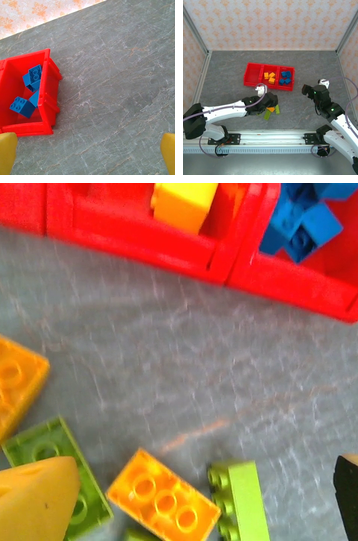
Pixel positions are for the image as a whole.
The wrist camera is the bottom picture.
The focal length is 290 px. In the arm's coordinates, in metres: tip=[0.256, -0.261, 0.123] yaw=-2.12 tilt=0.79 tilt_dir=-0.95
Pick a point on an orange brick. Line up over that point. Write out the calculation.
Orange brick: at (162, 496)
Going straight down, the gripper lands at: (150, 457)
Error right in the picture ~ 0.009 m
Error up in the picture ~ -0.022 m
Picture right, in the arm's axes = (cos(yaw), sin(yaw)) = (cos(-2.12), sin(-2.12)) = (-0.522, -0.853)
Picture up, in the arm's axes = (-sin(yaw), cos(yaw)) = (0.853, -0.522)
Move = error right * picture right + error up * picture up = 0.009 * (-0.522, -0.853) + (-0.022) * (0.853, -0.522) = (-0.023, 0.004) m
Goal = tip + move = (0.256, -0.261) + (-0.023, 0.004) = (0.233, -0.257) m
Length of the move = sqrt((-0.023)**2 + 0.004**2) = 0.023 m
Already lined up (within 0.02 m)? 0.023 >= 0.02, so no
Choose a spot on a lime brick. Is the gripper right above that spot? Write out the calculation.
Lime brick: at (239, 502)
Going straight down, the gripper lands at: (150, 457)
Error right in the picture ~ 0.054 m
Error up in the picture ~ -0.027 m
Picture right, in the arm's axes = (cos(yaw), sin(yaw)) = (cos(-2.12), sin(-2.12)) = (-0.522, -0.853)
Picture up, in the arm's axes = (-sin(yaw), cos(yaw)) = (0.853, -0.522)
Move = error right * picture right + error up * picture up = 0.054 * (-0.522, -0.853) + (-0.027) * (0.853, -0.522) = (-0.051, -0.032) m
Goal = tip + move = (0.256, -0.261) + (-0.051, -0.032) = (0.205, -0.293) m
Length of the move = sqrt((-0.051)**2 + (-0.032)**2) = 0.060 m
Lined up (within 0.02 m)? 0.060 >= 0.02, so no
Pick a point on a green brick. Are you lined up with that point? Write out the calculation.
Green brick: at (50, 448)
Going straight down, the gripper lands at: (150, 457)
Error right in the picture ~ -0.055 m
Error up in the picture ~ 0.006 m
Picture right, in the arm's axes = (cos(yaw), sin(yaw)) = (cos(-2.12), sin(-2.12)) = (-0.522, -0.853)
Picture up, in the arm's axes = (-sin(yaw), cos(yaw)) = (0.853, -0.522)
Move = error right * picture right + error up * picture up = -0.055 * (-0.522, -0.853) + 0.006 * (0.853, -0.522) = (0.034, 0.044) m
Goal = tip + move = (0.256, -0.261) + (0.034, 0.044) = (0.290, -0.217) m
Length of the move = sqrt(0.034**2 + 0.044**2) = 0.056 m
Lined up (within 0.02 m)? 0.056 >= 0.02, so no
